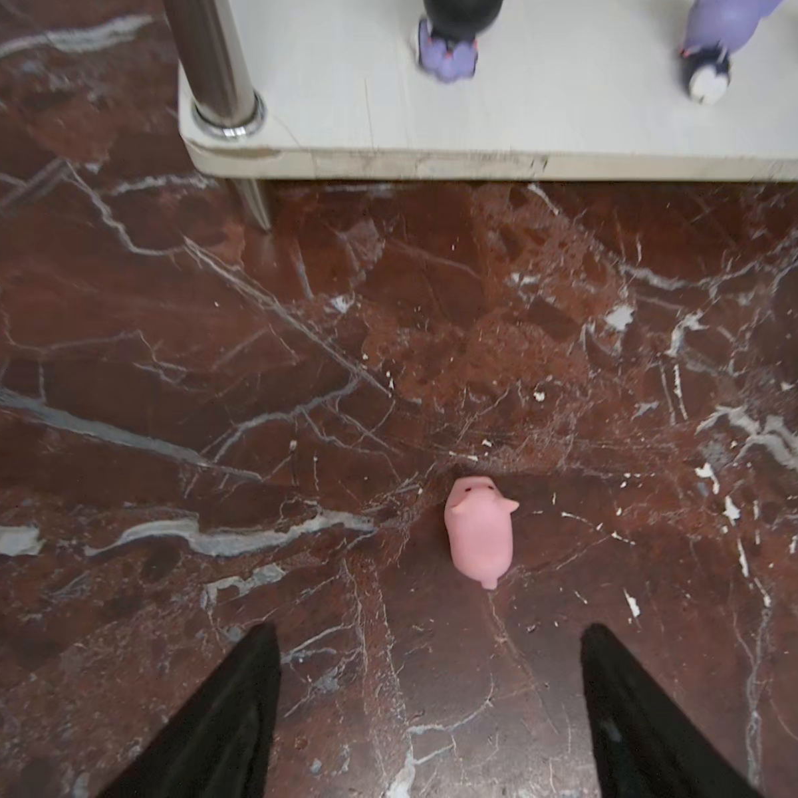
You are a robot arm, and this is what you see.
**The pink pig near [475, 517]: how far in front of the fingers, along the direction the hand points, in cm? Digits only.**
9.8

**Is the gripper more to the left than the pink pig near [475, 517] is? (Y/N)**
Y.

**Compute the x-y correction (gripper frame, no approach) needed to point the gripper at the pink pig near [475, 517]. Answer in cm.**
right by 1.9, then down by 5.2

